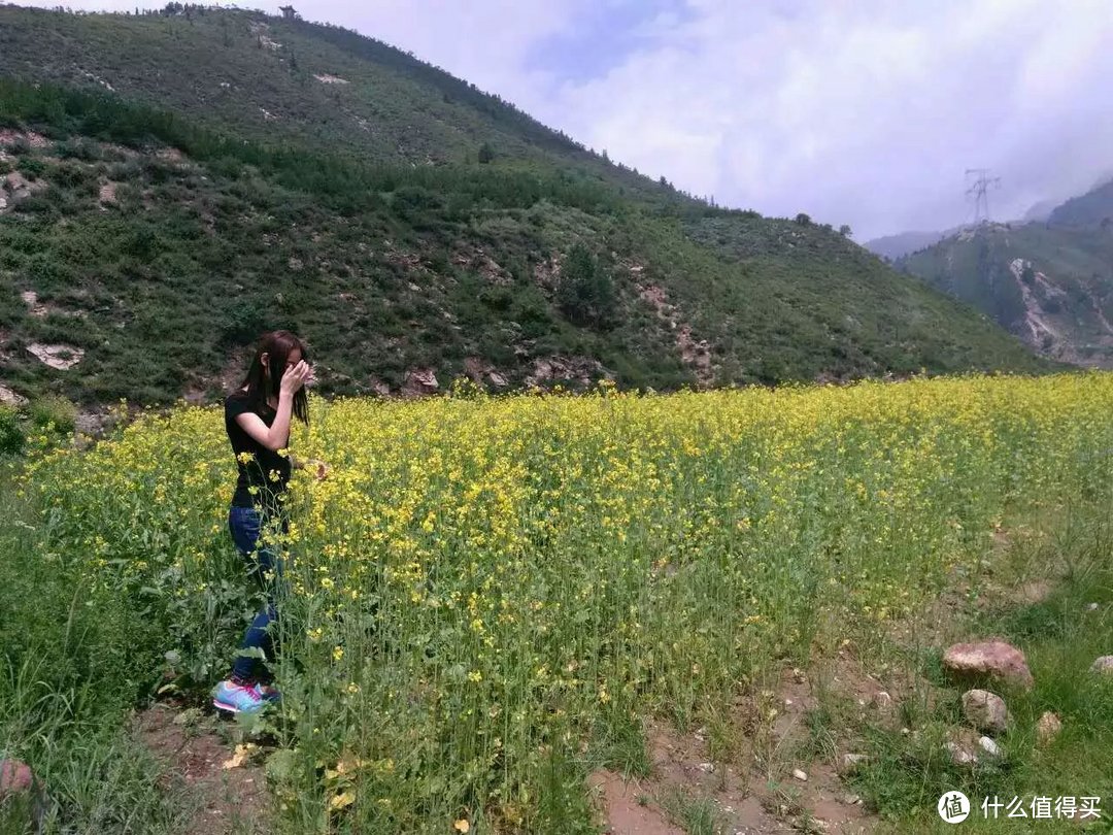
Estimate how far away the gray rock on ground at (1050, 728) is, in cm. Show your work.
Opposite edges: (1049, 711), (1049, 742)
Actual size ≈ 15.9 cm
Apparent size = 742 − 711 = 31 px
Focal length ≈ 710 px
Distance = focal length × actual size / apparent size = 710 × 15.9 / 31 = 364.2 cm
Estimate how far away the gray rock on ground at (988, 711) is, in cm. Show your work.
Opposite edges: (962, 711), (1008, 711)
Actual size ≈ 24.7 cm
Apparent size = 1008 − 962 = 46 px
Distance = focal length × actual size / apparent size = 710 × 24.7 / 46 = 381.2 cm
